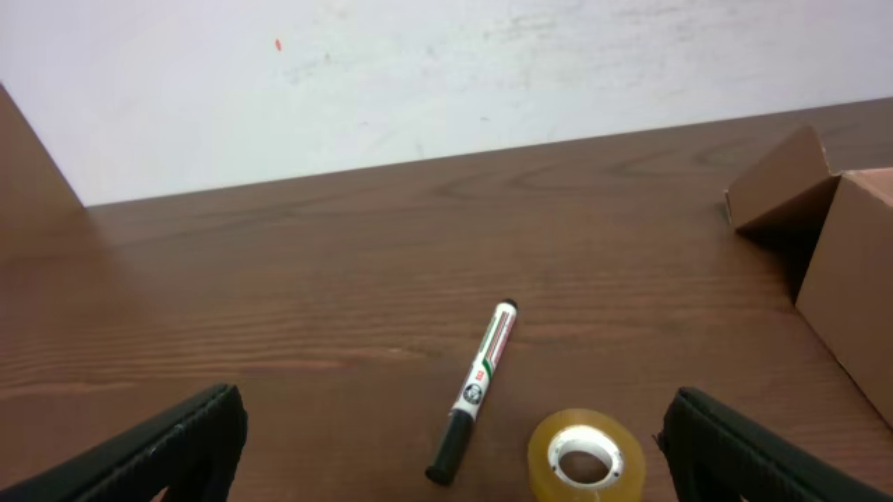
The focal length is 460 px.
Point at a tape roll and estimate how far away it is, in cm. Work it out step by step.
Location: (575, 431)
Endpoints: (528, 455), (642, 455)
Size in pixels = 642 - 528 = 114 px
Actual size: about 5.5 cm
Distance = focal length * actual size / size in pixels = 460 * 5.5 / 114 = 22.2 cm
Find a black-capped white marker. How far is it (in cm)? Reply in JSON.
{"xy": [441, 469], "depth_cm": 23.6}
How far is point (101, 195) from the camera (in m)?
0.643
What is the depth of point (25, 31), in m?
0.525
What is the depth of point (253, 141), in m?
0.595
